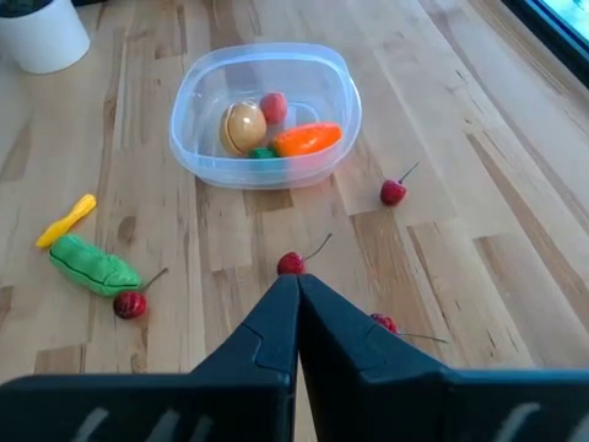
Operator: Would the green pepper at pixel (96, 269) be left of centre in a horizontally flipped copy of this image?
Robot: no
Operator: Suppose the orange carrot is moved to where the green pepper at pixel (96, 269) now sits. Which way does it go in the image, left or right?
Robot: left
